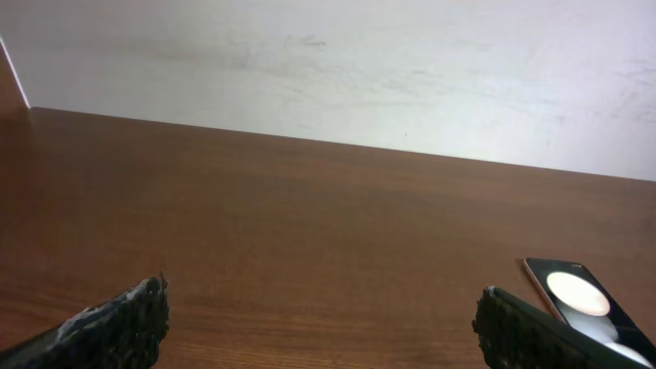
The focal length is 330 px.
gripper-frame vertical shift to the phone @ (584, 306): down 18 centimeters
TCP to the phone @ (584, 306) along tool axis: 17 centimeters
